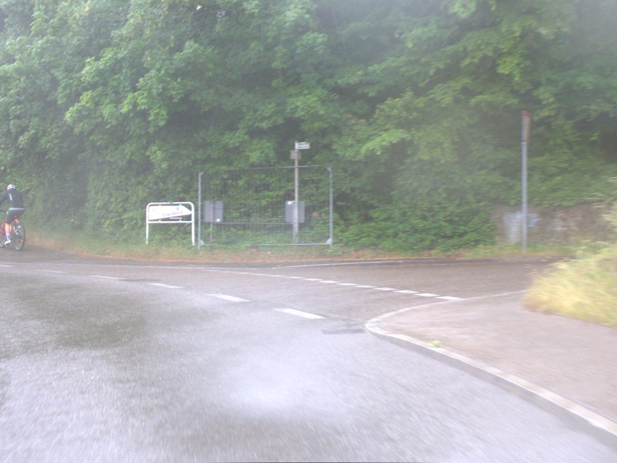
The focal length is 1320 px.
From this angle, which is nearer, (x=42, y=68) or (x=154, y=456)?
(x=154, y=456)

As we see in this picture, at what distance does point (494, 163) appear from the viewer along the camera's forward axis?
30.1 meters

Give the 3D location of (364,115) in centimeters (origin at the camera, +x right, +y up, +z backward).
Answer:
(129, 262, -2999)

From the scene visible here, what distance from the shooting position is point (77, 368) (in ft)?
39.3

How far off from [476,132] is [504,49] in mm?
2490

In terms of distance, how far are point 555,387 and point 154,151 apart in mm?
22847

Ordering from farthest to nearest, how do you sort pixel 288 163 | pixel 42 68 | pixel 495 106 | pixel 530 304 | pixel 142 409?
pixel 42 68 > pixel 288 163 > pixel 495 106 > pixel 530 304 > pixel 142 409

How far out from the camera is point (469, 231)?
29362 millimetres

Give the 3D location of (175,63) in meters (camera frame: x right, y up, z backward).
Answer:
(-3.00, 3.77, -29.78)

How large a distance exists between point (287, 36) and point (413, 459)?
2202 centimetres

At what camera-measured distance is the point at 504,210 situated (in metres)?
29.1

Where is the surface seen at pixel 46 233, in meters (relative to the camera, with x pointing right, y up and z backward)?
(-7.49, -0.05, -37.73)

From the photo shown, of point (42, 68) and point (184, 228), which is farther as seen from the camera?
point (42, 68)

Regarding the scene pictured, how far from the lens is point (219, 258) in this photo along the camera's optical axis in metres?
30.7

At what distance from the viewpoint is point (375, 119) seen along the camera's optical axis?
2989 cm

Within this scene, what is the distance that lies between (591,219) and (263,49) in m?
8.10

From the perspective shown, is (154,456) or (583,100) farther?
(583,100)

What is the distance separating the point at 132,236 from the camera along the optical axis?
110ft

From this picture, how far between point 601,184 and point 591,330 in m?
15.5

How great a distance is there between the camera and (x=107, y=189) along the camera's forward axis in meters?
35.3

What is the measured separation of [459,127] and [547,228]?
2.93 metres

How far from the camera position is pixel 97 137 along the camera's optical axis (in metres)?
34.3

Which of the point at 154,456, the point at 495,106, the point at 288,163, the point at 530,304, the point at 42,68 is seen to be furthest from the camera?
the point at 42,68
